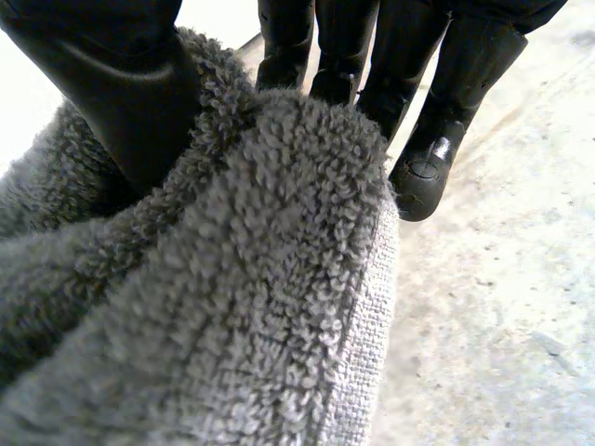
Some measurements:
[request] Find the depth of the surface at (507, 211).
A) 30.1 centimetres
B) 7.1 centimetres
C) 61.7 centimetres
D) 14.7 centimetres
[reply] C
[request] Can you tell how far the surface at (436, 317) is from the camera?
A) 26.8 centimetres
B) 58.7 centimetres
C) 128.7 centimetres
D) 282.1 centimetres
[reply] B
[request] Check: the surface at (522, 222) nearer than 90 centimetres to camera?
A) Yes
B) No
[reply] A
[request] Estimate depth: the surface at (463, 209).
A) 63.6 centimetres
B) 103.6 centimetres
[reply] A
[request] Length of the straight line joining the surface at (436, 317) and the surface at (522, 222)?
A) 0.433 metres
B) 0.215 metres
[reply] B
